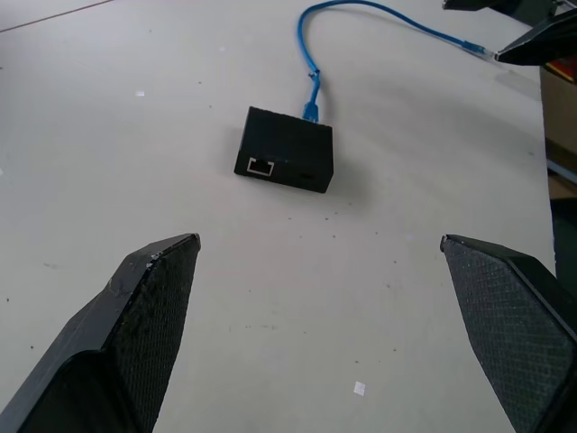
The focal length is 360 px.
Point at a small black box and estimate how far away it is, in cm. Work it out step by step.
Position in the image: (285, 149)
Opposite edges: (241, 139), (331, 161)
Size in the image = √((331 − 241)² + (161 − 139)²) = 93 px
True size ≈ 5.7 cm
Depth = focal length × true size ÷ size in the image = 360 × 5.7 ÷ 93 = 22.1 cm
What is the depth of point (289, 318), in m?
0.179
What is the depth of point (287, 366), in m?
0.164
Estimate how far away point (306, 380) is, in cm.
16.4
